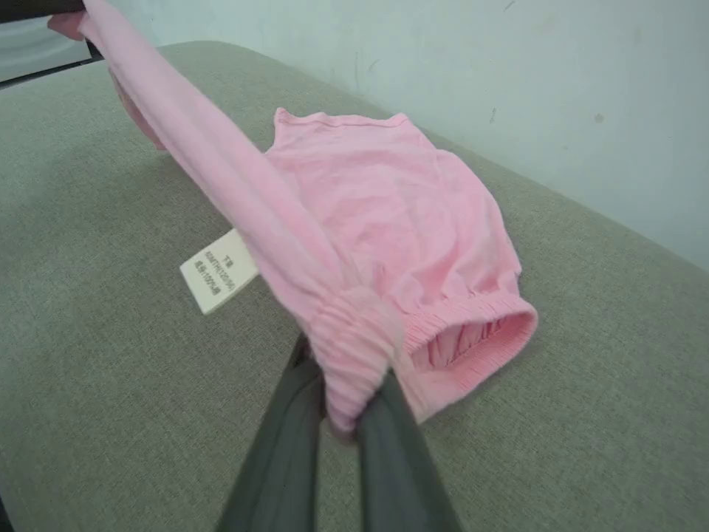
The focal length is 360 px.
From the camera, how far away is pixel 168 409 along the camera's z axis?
203mm

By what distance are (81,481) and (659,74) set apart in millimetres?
591

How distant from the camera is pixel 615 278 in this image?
0.994 ft

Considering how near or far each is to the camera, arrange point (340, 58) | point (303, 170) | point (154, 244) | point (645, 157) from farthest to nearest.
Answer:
point (340, 58)
point (645, 157)
point (303, 170)
point (154, 244)

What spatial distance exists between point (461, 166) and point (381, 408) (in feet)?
1.084

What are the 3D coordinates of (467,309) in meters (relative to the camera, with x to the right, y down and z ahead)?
(0.068, 0.026, 0.220)

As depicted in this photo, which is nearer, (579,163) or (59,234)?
(59,234)

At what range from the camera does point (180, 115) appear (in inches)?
4.09

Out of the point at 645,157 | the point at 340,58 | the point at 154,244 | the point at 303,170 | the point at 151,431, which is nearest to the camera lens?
the point at 151,431

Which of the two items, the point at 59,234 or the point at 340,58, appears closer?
the point at 59,234

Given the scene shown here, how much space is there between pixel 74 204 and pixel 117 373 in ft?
0.566

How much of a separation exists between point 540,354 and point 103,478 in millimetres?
266

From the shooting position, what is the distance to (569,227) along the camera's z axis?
347 millimetres

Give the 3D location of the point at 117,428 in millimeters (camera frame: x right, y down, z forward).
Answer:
(-134, 92, 198)

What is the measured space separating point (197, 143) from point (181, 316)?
0.165 m

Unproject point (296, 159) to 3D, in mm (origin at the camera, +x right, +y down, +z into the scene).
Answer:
(-55, -101, 343)

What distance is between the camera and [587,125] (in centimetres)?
45.2

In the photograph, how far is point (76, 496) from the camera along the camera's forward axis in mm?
182

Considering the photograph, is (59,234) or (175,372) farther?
(59,234)

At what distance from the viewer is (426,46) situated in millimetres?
539

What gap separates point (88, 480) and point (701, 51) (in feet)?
1.943

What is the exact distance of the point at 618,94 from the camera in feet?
1.343

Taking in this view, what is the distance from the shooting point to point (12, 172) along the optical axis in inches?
12.95
